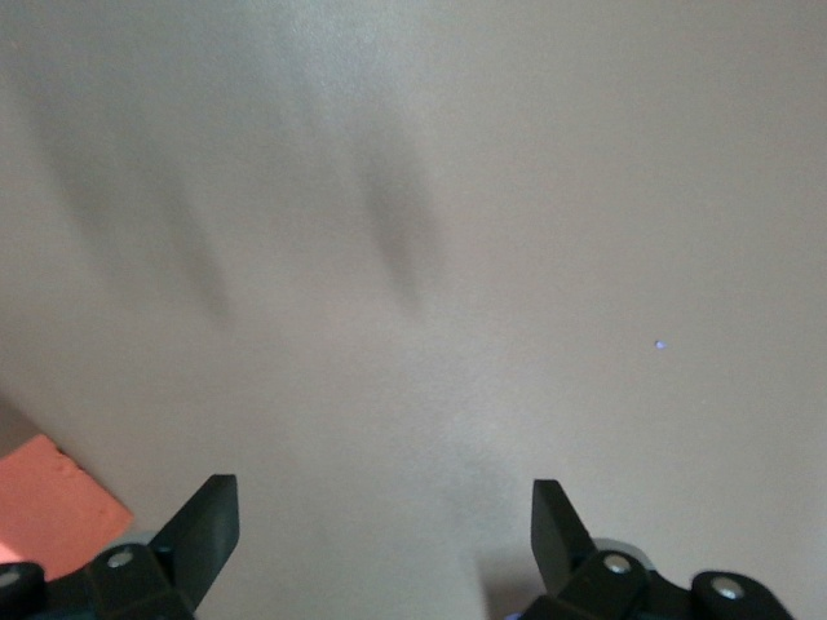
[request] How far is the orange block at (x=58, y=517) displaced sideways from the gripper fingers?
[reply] Left by 0.160 m
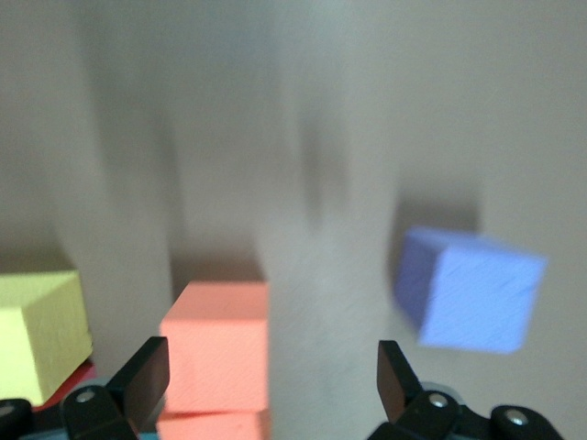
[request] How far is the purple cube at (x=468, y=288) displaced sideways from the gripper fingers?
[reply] Right by 0.109 m
